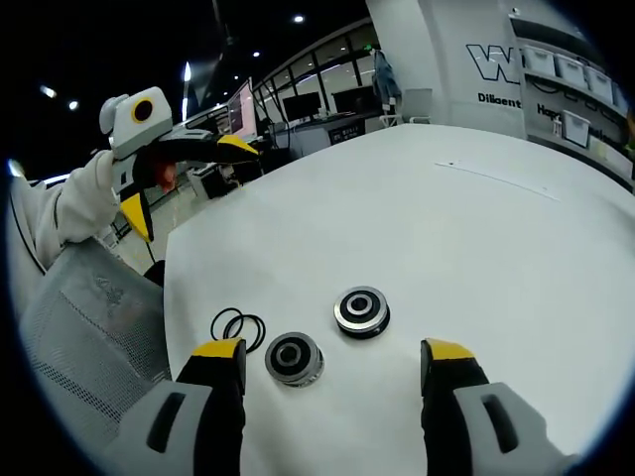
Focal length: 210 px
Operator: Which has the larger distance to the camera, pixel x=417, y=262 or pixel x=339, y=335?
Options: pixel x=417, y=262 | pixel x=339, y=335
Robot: pixel x=417, y=262
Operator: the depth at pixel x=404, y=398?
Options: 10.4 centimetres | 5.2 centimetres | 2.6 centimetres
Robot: 10.4 centimetres
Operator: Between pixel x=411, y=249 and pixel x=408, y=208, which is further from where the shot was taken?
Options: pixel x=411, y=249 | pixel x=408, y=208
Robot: pixel x=408, y=208
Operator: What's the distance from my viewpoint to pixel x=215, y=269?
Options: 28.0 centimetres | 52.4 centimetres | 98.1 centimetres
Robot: 28.0 centimetres
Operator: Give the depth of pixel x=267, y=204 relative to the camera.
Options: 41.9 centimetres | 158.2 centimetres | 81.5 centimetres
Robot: 41.9 centimetres
